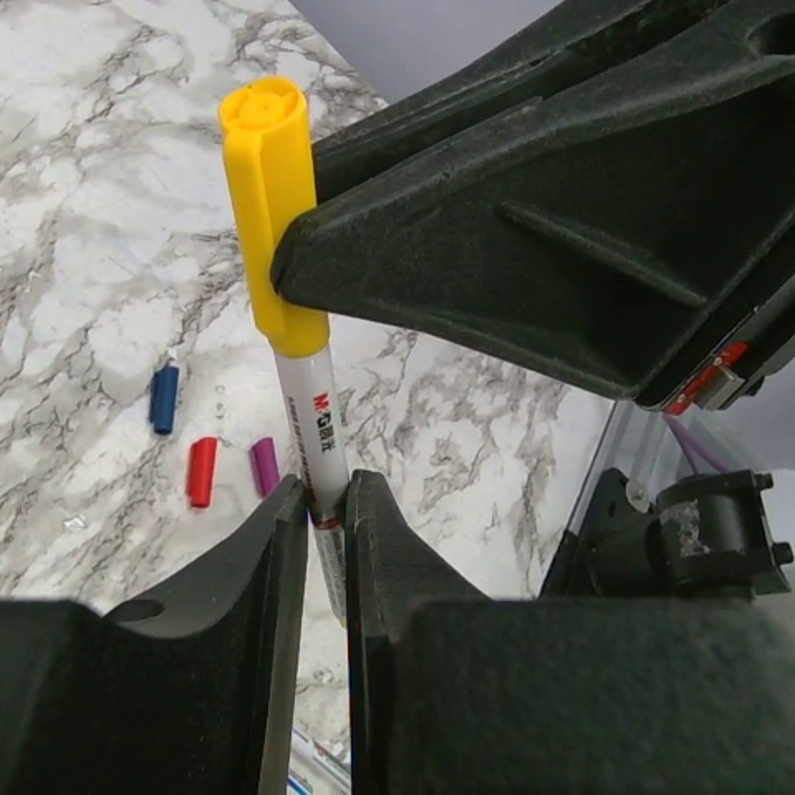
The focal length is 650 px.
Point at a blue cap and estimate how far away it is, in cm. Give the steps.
Location: (164, 381)
Opposite edges: (160, 433), (166, 367)
Size in the image = √((166 − 160)² + (433 − 367)²) = 66 px
Physical size ≈ 4.1 cm
Distance from the camera = focal length × physical size ÷ size in the image = 650 × 4.1 ÷ 66 = 40.4 cm
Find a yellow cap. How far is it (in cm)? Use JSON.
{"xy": [264, 116], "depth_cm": 8.4}
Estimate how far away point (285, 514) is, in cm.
11.4
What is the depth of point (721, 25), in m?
0.10
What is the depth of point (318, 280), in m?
0.10
